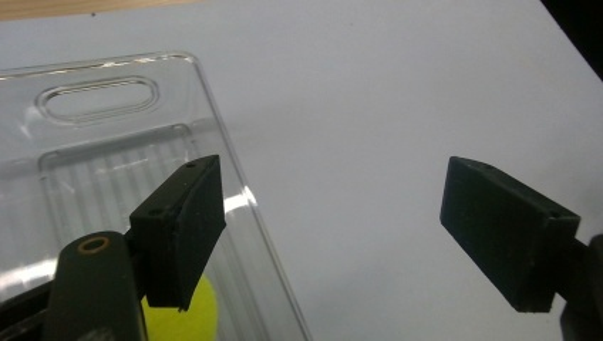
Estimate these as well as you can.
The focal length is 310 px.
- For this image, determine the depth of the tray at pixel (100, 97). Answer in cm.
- 19.9 cm
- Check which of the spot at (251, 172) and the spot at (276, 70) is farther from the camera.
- the spot at (276, 70)
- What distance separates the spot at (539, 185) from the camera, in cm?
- 32.8 cm
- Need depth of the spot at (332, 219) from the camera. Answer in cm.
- 24.0 cm
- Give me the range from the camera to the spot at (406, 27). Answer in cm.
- 34.7 cm
